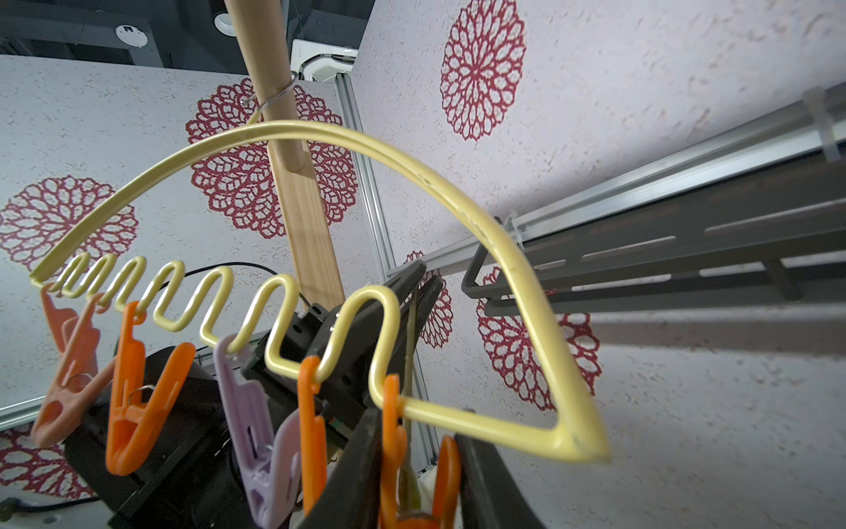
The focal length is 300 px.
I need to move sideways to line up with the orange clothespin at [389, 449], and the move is 1.0cm left.
